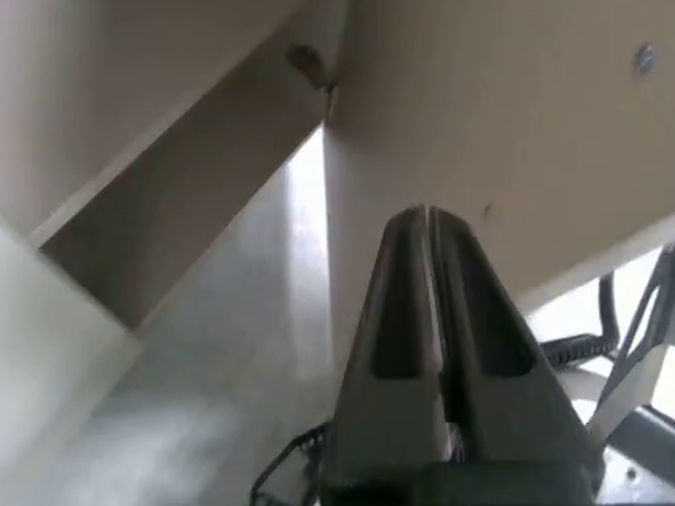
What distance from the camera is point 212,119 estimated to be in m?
0.724

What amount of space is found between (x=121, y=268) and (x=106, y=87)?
11.62 inches

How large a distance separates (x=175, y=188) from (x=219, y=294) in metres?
0.166

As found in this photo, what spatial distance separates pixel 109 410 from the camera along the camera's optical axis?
0.680 metres

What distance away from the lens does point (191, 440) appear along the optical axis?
69.1cm

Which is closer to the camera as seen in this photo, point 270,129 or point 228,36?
point 228,36

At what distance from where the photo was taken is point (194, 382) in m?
0.712

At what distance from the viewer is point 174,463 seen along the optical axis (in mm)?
678

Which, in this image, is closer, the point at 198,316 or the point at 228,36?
the point at 228,36

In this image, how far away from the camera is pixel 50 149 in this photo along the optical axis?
0.381 m

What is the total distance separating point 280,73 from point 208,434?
50.3 centimetres

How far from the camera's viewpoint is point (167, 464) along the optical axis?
0.676m

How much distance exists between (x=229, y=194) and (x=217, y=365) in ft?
0.782

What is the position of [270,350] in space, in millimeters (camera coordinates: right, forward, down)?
(-95, 747, 140)

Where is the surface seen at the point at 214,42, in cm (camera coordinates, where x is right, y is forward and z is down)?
(-9.9, 42.4, -17.2)

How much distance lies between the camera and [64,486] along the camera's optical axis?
0.642m

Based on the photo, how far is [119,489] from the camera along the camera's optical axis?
2.152 feet

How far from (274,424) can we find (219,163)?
0.367 m

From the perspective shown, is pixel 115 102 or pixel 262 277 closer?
pixel 115 102

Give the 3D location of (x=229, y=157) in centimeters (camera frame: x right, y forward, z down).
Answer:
(-14.6, 71.6, -13.2)

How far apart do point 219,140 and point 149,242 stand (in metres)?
0.171
